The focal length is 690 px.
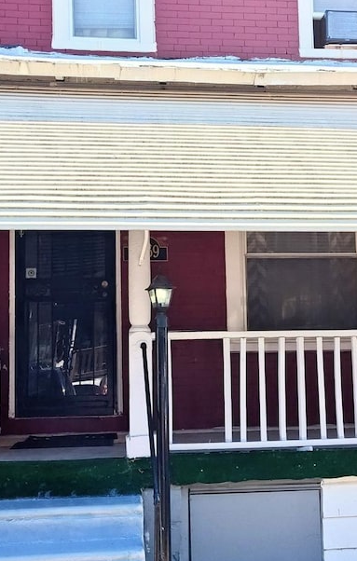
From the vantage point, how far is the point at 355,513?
18.4ft

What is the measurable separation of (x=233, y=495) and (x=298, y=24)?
4936 mm

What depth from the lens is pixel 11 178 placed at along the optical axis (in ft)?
15.6

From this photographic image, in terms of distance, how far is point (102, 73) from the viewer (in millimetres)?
6119

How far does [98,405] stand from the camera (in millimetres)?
7445

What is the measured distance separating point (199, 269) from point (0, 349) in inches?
87.8

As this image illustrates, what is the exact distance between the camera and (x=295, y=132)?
5704mm

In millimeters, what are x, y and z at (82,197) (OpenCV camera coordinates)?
(-631, -549, 4624)

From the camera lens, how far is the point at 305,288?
7342mm

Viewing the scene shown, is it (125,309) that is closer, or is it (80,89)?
(80,89)

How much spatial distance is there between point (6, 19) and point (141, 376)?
160 inches

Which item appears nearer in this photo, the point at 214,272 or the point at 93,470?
the point at 93,470

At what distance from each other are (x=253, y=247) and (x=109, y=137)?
2.46m

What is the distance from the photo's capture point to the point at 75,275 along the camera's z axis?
24.9ft

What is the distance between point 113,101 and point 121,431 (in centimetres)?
337

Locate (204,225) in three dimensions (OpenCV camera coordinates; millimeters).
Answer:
(172, -355, 4522)

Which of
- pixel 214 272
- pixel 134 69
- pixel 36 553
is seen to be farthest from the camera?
pixel 214 272

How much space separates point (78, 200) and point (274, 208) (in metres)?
1.31

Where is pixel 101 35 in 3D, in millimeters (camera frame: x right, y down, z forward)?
(-807, -2567, 7395)

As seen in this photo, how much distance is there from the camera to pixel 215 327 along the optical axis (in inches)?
287

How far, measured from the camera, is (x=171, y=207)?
15.2ft

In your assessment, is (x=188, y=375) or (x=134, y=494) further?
(x=188, y=375)

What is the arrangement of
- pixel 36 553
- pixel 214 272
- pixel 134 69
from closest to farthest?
pixel 36 553
pixel 134 69
pixel 214 272
